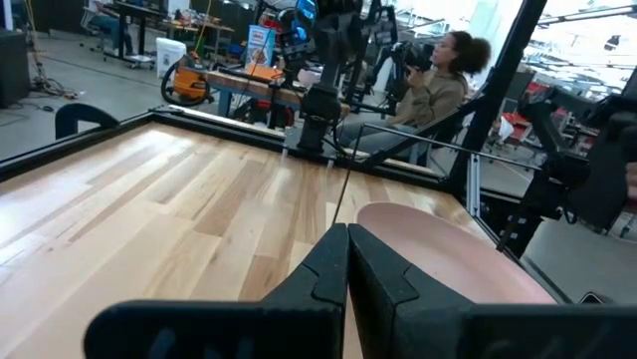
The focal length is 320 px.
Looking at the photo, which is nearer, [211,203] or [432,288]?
[432,288]

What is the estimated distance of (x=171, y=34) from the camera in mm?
4652

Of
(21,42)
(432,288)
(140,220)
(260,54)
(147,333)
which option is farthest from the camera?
(21,42)

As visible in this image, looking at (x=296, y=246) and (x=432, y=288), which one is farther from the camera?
(x=296, y=246)

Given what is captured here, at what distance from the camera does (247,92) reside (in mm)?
1743

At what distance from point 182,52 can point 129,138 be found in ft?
14.841

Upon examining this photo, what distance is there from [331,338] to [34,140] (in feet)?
10.117

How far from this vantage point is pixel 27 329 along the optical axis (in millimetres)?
242

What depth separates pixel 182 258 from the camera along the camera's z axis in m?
0.355

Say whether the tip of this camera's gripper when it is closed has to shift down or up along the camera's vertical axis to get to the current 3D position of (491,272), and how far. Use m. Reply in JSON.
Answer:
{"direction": "down", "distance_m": 0.077}

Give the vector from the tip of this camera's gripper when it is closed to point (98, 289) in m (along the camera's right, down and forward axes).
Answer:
(-0.213, 0.079, 0.181)

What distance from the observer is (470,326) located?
0.036 m

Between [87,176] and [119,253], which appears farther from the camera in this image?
[87,176]

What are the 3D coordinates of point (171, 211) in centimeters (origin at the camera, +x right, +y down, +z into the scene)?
(-20.0, 4.0, 43.1)

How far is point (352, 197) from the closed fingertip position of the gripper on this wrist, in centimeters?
51.4

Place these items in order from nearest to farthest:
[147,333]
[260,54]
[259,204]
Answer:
[147,333] < [259,204] < [260,54]

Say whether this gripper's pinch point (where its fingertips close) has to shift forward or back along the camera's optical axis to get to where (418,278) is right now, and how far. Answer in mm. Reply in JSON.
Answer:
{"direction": "back", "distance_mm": 42}

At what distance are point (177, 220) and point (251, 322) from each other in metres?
0.422

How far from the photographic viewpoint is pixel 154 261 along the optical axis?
33.9 centimetres

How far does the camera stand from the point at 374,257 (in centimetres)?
7.8

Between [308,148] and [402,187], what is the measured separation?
0.239 m

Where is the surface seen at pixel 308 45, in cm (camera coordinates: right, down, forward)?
(-2.0, -21.8, 51.2)

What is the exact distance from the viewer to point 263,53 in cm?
220.9

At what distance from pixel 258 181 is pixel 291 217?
125 mm

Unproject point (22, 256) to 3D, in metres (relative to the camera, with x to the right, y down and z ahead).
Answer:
(-0.282, 0.071, 0.302)

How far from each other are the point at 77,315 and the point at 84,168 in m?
0.294

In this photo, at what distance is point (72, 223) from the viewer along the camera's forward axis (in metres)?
0.360
